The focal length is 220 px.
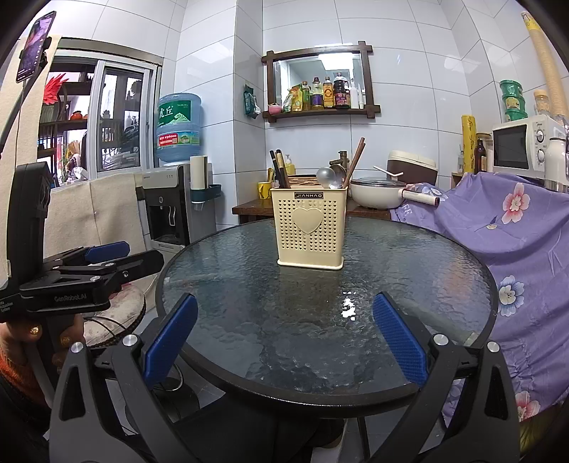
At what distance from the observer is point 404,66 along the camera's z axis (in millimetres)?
981

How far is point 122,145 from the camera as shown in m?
0.99

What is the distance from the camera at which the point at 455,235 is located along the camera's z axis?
62.1 centimetres

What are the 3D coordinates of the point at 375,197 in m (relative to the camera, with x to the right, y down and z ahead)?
(0.407, -0.151, 0.912)

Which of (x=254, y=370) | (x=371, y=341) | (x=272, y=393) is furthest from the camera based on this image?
(x=371, y=341)

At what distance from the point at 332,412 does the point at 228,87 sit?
1.37 metres

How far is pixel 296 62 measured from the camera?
1229 mm

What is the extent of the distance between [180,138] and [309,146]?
0.82 metres

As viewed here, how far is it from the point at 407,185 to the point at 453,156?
587mm

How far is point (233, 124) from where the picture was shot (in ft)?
3.58

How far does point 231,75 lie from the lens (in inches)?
39.53

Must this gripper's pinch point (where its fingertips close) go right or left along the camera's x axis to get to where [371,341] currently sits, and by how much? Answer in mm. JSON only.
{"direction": "right", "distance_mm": 106}

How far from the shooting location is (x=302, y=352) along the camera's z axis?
0.23 metres

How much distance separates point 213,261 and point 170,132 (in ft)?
2.88

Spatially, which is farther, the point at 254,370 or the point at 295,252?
the point at 295,252

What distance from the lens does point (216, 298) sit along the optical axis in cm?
34.1

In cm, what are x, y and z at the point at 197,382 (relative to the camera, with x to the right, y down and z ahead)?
(-40.4, 70.6, 78.7)

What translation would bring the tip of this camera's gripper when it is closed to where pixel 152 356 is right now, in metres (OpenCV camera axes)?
(-0.051, 0.011, -0.067)

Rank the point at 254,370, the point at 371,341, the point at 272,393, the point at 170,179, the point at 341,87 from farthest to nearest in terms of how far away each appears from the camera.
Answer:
the point at 341,87
the point at 170,179
the point at 371,341
the point at 254,370
the point at 272,393

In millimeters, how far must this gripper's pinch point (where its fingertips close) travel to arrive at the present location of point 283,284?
260

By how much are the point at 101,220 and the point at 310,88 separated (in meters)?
1.48

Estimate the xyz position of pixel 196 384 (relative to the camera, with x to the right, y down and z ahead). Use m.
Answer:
(-0.409, 0.710, 0.771)

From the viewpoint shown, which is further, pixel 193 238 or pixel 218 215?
pixel 218 215

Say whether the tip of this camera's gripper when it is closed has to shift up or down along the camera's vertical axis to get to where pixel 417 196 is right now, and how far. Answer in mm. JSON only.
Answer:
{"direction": "up", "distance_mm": 185}

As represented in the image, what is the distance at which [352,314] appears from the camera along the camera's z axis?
287 mm

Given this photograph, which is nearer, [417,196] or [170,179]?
[417,196]

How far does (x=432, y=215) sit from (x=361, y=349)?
78.0 cm
